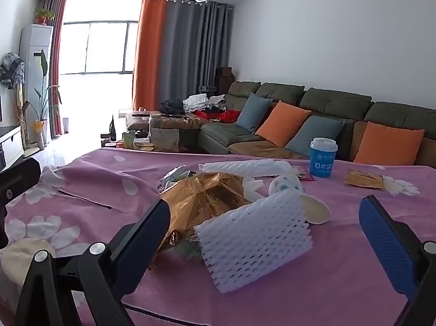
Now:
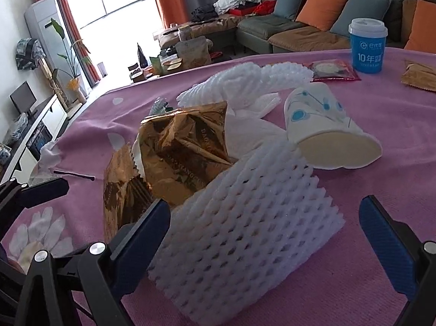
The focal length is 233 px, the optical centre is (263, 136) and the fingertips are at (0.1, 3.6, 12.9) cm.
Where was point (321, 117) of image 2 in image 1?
[298, 189]
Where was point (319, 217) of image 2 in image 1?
[301, 239]
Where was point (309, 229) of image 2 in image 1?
[294, 244]
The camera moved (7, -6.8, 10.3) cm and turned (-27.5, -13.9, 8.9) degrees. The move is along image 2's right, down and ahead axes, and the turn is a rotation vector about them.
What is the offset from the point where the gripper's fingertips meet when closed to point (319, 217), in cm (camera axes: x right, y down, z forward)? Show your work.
Match in image 1: (301, 239)
Lens distortion: significant, but it mostly cancels in the depth
With the camera's turn undone = (301, 239) rotated by (27.5, 13.9, -8.9) degrees = (365, 113)
Disparity in y = 113 − 217 = -104 px
Pixels from centre = 113 − 136 = -23 px
Depth = (focal length × move down − pixels from centre × move ahead) / disparity = (233 × (-6.8) − (-23) × 10.3) / (-104) = (-1584.4 − (-236.9)) / (-104) = -1347.5 / (-104) = 13.0 cm
Right of the camera ≈ 3.3 cm
Down from the camera ≈ 4.8 cm
Offset = (right, down, depth) − fingertips = (3.3, 4.8, 13.0) − (0.1, 3.6, 12.9) = (3.2, 1.2, 0.1) cm
Between the fingers? maybe
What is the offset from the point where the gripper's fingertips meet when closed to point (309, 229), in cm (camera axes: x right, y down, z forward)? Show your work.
Match in image 1: (294, 244)
Lens distortion: significant, but it mostly cancels in the depth
With the camera's turn undone = (294, 244) rotated by (27.5, 13.9, -8.9) degrees = (357, 118)
Disparity in y = 118 − 229 = -111 px
Pixels from centre = 118 − 136 = -18 px
Depth = (focal length × move down − pixels from centre × move ahead) / disparity = (233 × (-6.8) − (-18) × 10.3) / (-111) = (-1584.4 − (-185.4)) / (-111) = -1399 / (-111) = 12.6 cm
Right of the camera ≈ 2.7 cm
Down from the camera ≈ 5.4 cm
Offset = (right, down, depth) − fingertips = (2.7, 5.4, 12.6) − (0.1, 3.6, 12.9) = (2.6, 1.8, -0.3) cm
Between the fingers? maybe
